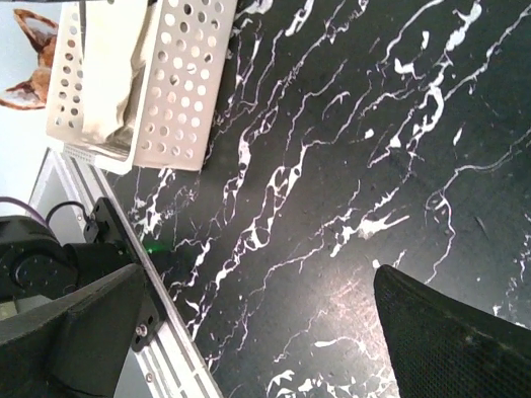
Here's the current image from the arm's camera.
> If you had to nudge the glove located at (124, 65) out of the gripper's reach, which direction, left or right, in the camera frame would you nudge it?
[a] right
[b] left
[b] left
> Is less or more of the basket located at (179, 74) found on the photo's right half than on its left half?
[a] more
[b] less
[b] less
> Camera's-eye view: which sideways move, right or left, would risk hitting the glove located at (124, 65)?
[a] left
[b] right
[a] left
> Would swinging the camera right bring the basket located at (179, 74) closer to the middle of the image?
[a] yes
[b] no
[b] no
